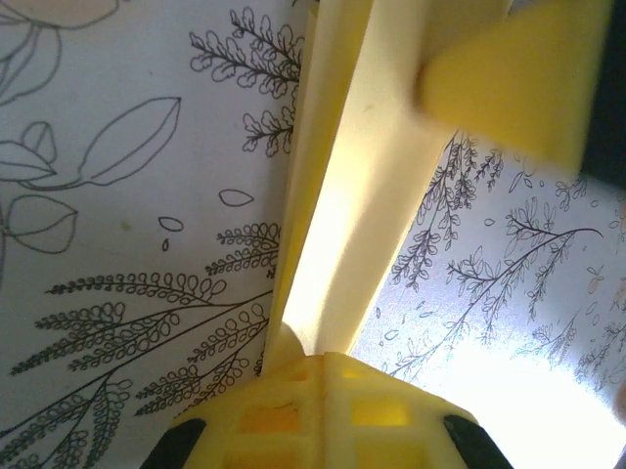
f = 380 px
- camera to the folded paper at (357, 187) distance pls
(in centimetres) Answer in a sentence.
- From the lens, the folded paper at (357, 187) is about 8.8 cm away.
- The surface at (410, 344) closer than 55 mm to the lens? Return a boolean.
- False
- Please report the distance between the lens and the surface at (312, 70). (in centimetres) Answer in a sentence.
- The z-distance from the camera to the surface at (312, 70) is 7.9 cm.
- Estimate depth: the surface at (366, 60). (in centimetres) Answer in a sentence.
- The range from the camera to the surface at (366, 60) is 8.3 cm.
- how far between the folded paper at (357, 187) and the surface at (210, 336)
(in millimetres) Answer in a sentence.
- A string stretched from the folded paper at (357, 187) to the surface at (210, 336) would measure 46 mm.
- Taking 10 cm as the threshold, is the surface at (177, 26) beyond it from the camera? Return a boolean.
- False
